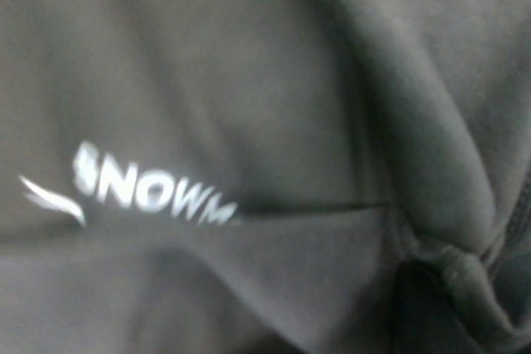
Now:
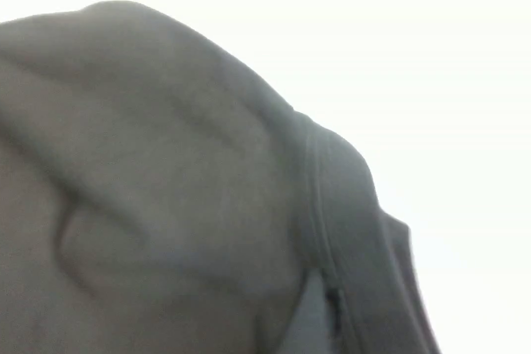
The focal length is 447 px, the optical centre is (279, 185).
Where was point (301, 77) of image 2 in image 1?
out of view
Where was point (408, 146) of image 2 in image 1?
out of view
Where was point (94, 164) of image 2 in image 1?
out of view
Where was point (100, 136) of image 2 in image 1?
out of view
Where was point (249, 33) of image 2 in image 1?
out of view
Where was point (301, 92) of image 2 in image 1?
out of view
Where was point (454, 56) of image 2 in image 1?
out of view
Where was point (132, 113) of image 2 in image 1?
out of view
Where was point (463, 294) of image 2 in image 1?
out of view
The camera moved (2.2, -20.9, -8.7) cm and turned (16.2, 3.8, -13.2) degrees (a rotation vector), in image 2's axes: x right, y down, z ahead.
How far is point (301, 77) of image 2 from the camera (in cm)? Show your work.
Match in image 1: out of view, so can't triangulate
Depth by eye ≈ 17.3 cm
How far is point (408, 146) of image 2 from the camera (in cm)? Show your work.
Match in image 1: out of view, so can't triangulate
Depth by eye ≈ 17.3 cm
